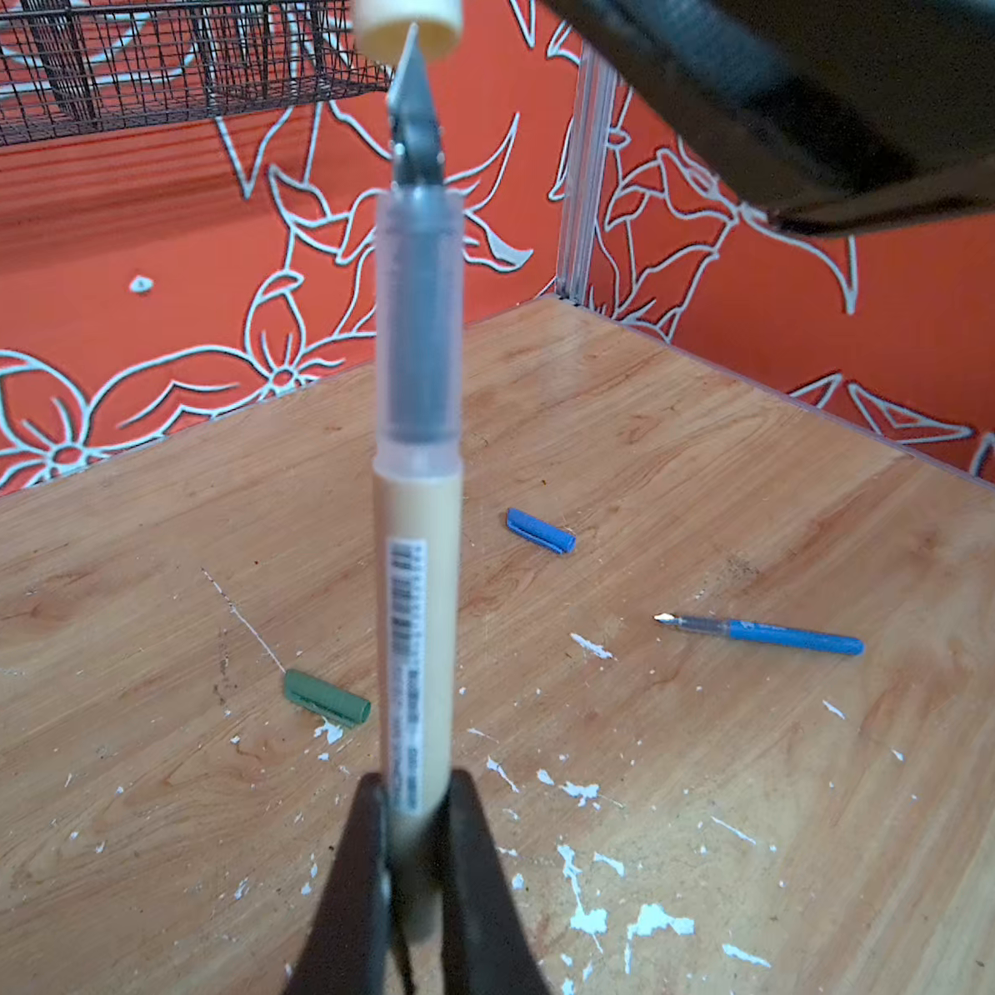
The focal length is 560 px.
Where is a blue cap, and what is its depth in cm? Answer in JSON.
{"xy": [527, 526], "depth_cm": 44.6}
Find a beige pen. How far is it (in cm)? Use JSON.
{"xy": [422, 210], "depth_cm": 6.3}
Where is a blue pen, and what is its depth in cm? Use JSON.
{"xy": [711, 627], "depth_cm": 37.5}
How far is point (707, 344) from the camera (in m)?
0.72
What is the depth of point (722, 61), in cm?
7.4
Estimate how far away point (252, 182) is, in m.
0.55
